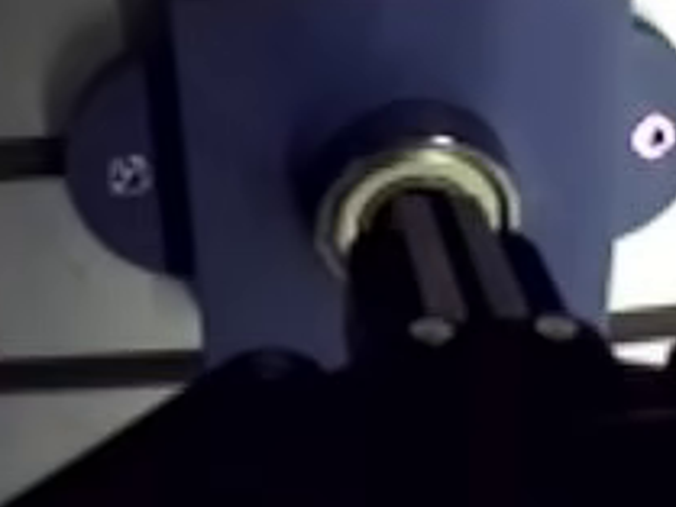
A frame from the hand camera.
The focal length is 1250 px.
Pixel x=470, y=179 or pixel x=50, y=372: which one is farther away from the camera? Pixel x=50, y=372.
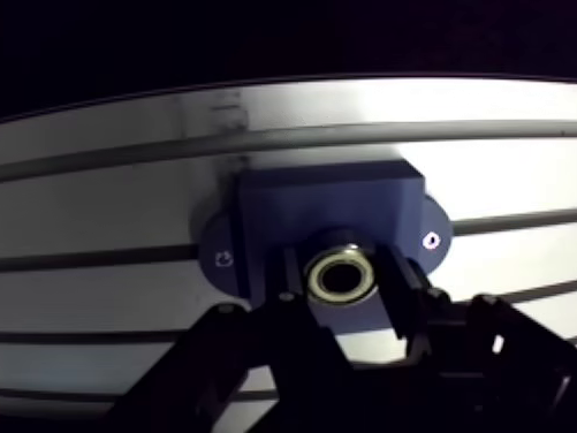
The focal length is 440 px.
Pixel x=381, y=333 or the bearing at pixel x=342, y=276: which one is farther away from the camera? Pixel x=381, y=333.
